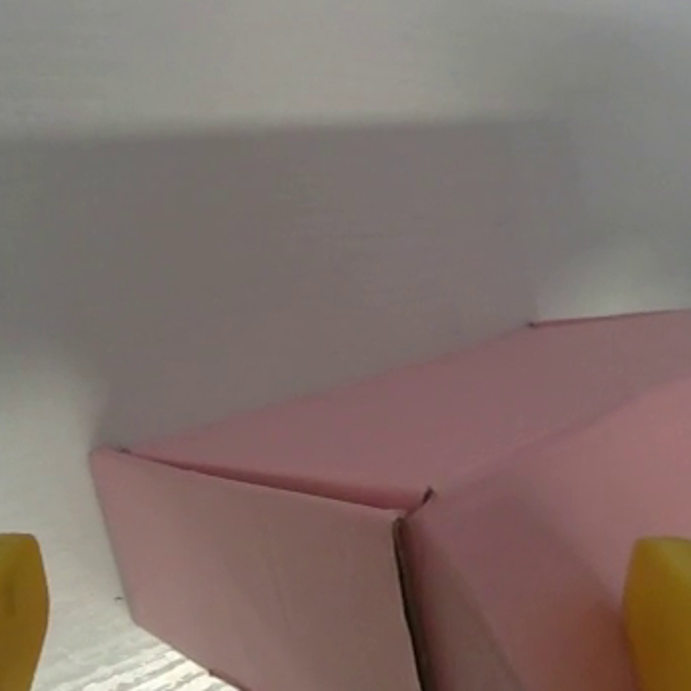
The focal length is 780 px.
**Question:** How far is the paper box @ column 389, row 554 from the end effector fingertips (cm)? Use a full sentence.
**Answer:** The straight-line distance between the gripper tips and the paper box @ column 389, row 554 is 0.9 cm.

